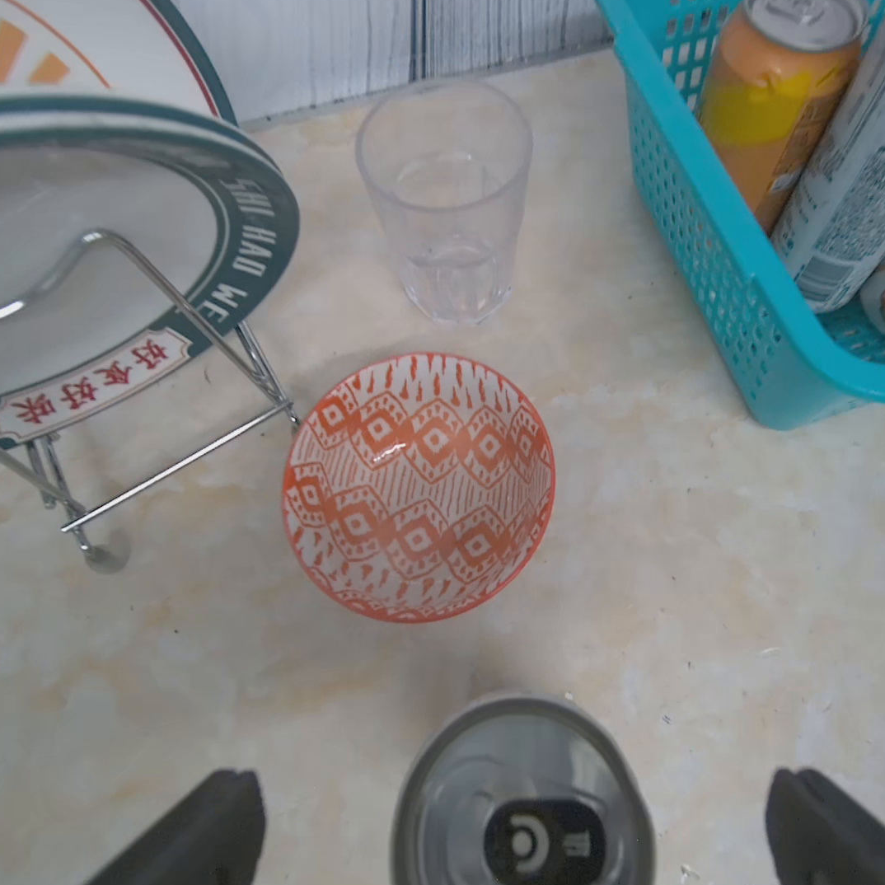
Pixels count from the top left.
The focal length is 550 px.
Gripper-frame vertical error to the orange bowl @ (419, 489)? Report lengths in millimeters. Down: 45 millimeters.
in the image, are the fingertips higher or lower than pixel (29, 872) Higher.
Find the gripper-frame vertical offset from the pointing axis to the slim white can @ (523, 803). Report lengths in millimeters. Down: 21 millimeters.
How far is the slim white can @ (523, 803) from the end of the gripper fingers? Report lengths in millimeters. 24 millimeters.
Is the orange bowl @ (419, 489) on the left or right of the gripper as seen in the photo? Left.
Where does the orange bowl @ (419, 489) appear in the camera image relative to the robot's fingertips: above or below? Above.
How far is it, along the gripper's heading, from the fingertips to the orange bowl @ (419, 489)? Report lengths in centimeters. 18.1 centimeters.
